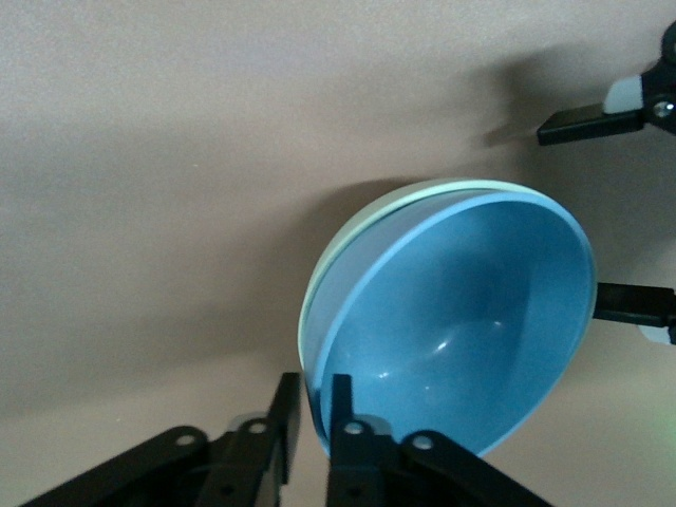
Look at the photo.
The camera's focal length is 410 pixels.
Question: Can you measure the green bowl seen at (349, 238) to the blue bowl seen at (465, 338)? Give it in millimetres. Don't use digits.
Answer: ninety-five millimetres

Question: As seen in the photo, which lies farther from the camera: point (243, 408) or the blue bowl seen at (465, 338)?
Answer: point (243, 408)

Question: Tell me: the green bowl seen at (349, 238) or point (626, 349), which is nearer the camera?
Answer: the green bowl seen at (349, 238)

Question: What's the distance to point (589, 23) from the camera position? Give it in millimetres. Don't use digits.
Answer: one hundred eighty-one millimetres

Question: Work out how far point (615, 261) is from the camera's viewpoint. Give it in millimetres. Don't use digits.
Answer: two hundred forty-one millimetres

